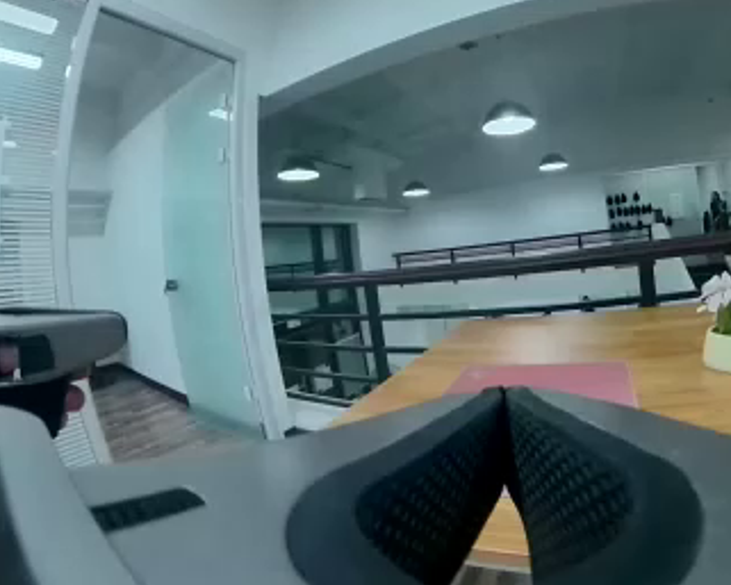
| closer to camera (the desk mat located at column 547, row 378 vs the point at column 206, row 390) | The desk mat located at column 547, row 378 |
| measured depth of the point at column 237, row 292 | 2.2 meters |
| farther one between the point at column 253, row 276 and the point at column 374, row 64 | The point at column 253, row 276 |
| farther of the point at column 490, row 121 and the point at column 231, row 194 | The point at column 490, row 121 |
